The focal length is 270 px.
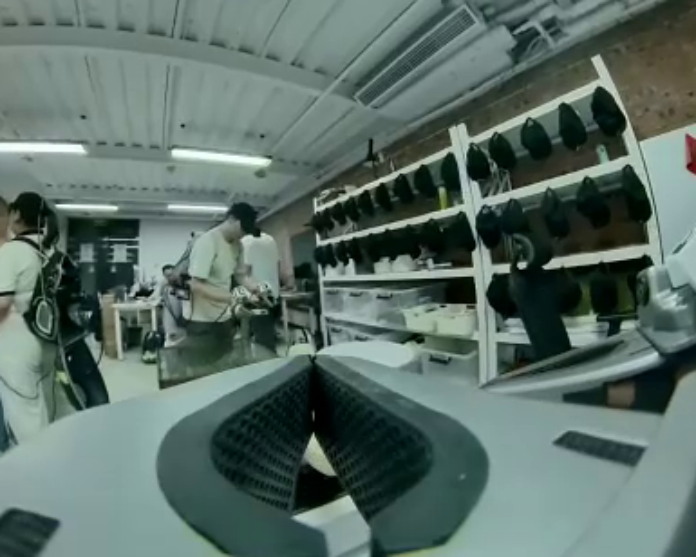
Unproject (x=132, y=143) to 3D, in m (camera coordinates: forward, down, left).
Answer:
(2.821, -1.830, 3.059)

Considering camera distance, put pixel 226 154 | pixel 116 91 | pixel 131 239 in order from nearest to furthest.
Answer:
pixel 116 91 < pixel 226 154 < pixel 131 239

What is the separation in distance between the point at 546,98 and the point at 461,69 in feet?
2.580

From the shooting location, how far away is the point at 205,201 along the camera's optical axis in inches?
183.20

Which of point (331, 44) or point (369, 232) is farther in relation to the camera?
point (369, 232)

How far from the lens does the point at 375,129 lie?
3.359 m

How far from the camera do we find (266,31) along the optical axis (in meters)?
1.580

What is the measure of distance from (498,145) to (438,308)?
4.433ft

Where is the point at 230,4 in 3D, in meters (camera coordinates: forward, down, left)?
(1.230, -1.968, 0.800)

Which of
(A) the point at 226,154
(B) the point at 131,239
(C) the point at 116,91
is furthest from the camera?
(B) the point at 131,239

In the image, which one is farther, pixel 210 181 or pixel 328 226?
pixel 210 181

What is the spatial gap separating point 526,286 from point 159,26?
9.870 feet

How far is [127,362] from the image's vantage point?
3183mm

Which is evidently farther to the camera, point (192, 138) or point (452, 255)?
point (192, 138)

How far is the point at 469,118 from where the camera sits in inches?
94.13

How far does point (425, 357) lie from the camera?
217.2cm

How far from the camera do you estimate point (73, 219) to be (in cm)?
353.1

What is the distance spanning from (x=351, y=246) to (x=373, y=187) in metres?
0.688

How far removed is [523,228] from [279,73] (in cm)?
233.1

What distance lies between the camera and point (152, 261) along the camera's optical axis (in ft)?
14.281

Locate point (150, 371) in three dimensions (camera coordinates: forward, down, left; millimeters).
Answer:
(2980, 1322, 2467)

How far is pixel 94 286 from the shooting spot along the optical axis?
3.868 metres

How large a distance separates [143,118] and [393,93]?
9.754ft
